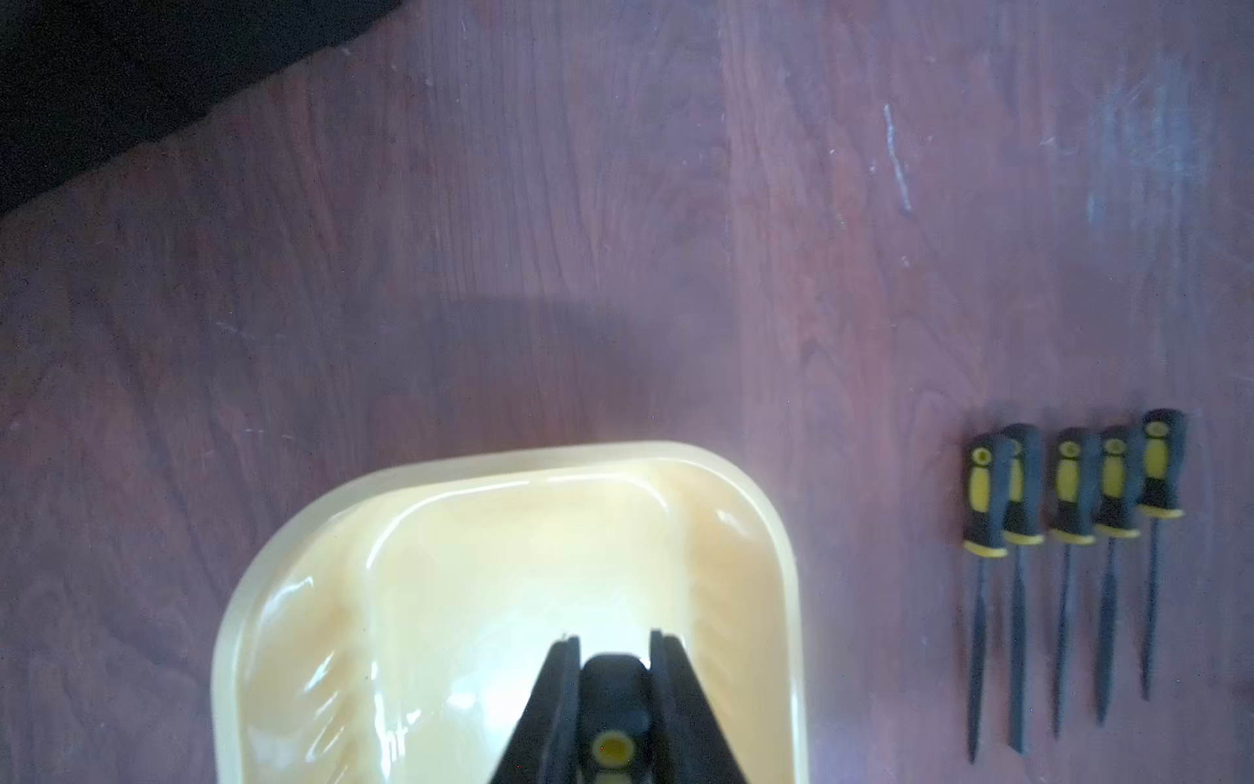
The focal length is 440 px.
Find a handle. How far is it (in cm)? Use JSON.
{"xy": [614, 705], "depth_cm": 7.3}
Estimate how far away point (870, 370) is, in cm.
22.9
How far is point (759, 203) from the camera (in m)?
0.213
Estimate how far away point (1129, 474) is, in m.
0.258
